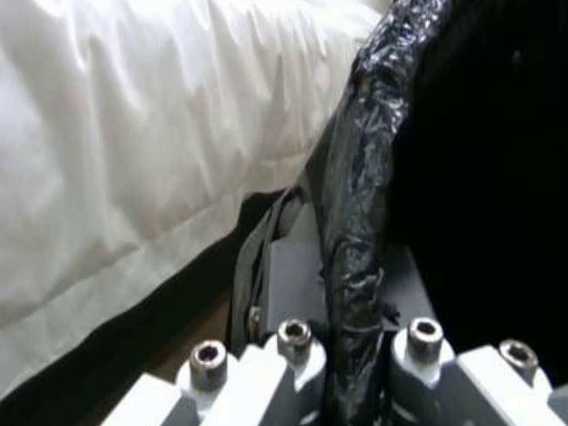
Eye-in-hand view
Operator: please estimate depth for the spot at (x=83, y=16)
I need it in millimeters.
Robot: 271 mm.
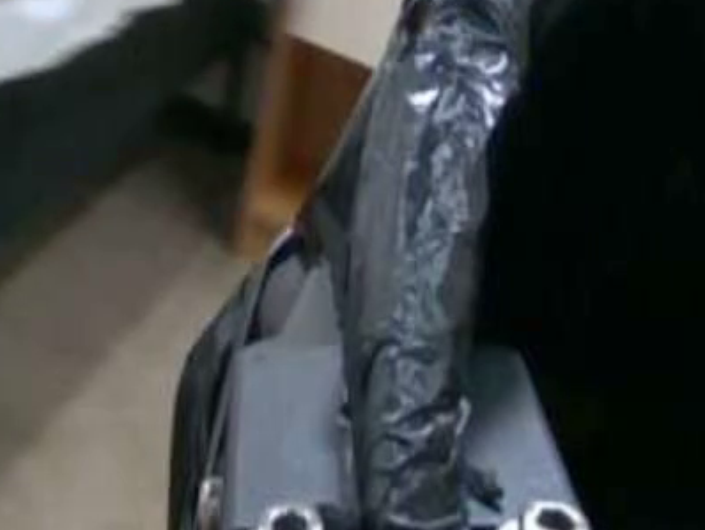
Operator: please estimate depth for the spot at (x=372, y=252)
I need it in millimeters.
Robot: 107 mm.
